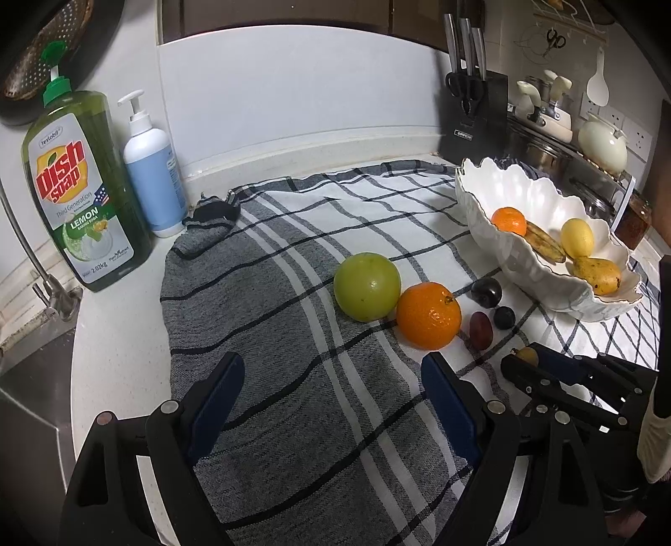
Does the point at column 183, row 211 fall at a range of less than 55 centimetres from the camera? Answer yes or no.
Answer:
Yes
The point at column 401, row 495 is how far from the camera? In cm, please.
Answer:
10.6 centimetres
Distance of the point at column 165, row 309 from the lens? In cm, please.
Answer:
18.9 centimetres
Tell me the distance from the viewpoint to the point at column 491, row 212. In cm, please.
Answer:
29.4 centimetres
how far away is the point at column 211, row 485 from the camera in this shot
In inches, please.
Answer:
4.1 inches
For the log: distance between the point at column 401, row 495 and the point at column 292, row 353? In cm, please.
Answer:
11.8 centimetres
